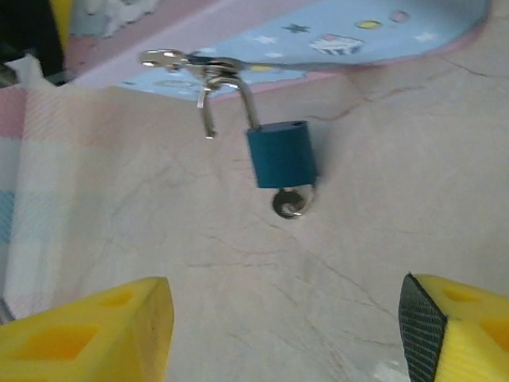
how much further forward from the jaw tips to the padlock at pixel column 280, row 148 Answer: 7.3cm.
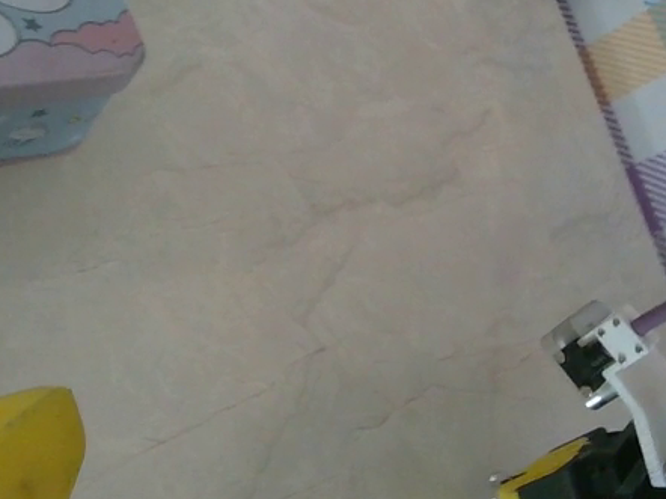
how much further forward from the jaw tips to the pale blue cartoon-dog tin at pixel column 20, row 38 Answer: 13.3cm.
